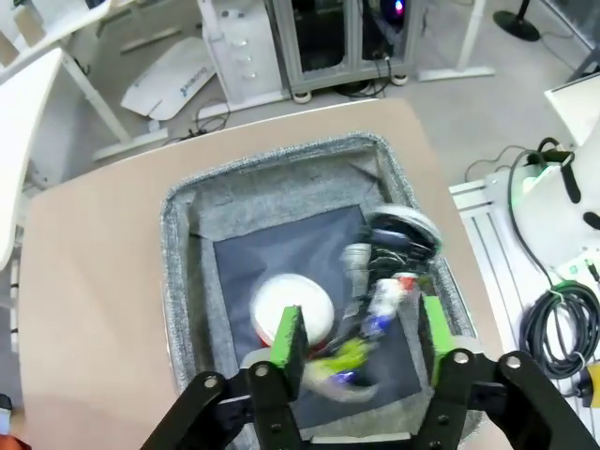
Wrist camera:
[INFO] camera-nearest of the spot at pixel [259, 322] and the spot at pixel [480, 331]: the spot at pixel [259, 322]
[INFO] direct distance the spot at pixel [259, 322]–the spot at pixel [201, 182]: 16.6 centimetres
[INFO] more distant of the spot at pixel [288, 309] / the spot at pixel [57, 425]: the spot at pixel [57, 425]
[INFO] measured distance the spot at pixel [45, 375] to the spot at pixel [288, 309]: 39.7 centimetres
[INFO] more remote of the spot at pixel [307, 326] and the spot at pixel [201, 182]: the spot at pixel [201, 182]
